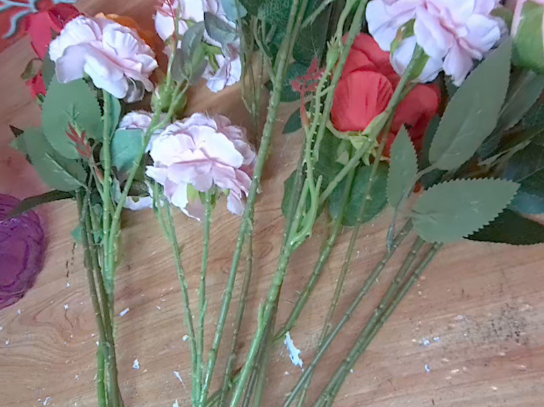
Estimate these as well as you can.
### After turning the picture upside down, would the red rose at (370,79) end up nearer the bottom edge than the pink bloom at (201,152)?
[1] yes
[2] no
[1] yes

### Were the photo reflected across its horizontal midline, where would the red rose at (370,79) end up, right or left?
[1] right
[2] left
[1] right

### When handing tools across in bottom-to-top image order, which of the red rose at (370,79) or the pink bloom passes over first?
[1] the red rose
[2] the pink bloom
[2] the pink bloom

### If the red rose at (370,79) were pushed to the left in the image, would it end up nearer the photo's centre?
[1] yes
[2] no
[1] yes

